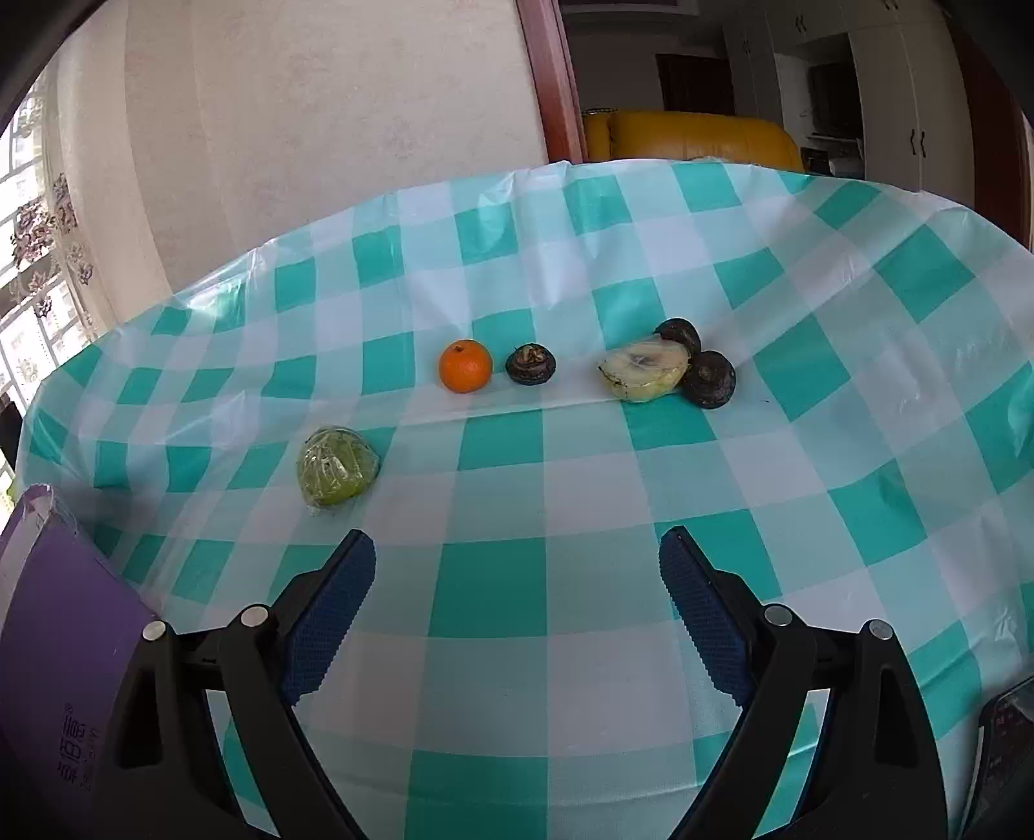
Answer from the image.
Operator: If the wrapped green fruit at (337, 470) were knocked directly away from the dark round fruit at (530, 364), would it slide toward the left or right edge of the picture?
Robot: left
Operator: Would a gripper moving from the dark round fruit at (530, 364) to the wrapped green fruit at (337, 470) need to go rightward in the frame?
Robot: no
